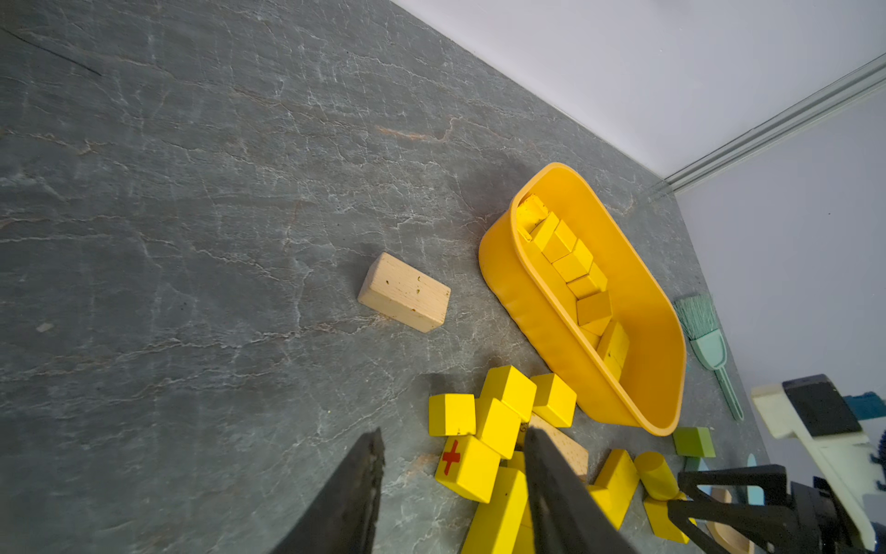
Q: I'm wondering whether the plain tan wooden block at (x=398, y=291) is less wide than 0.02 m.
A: Nope
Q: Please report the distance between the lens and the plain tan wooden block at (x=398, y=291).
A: 0.216 m
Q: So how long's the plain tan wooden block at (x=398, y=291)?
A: 0.062 m
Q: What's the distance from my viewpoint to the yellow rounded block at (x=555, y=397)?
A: 0.261 m
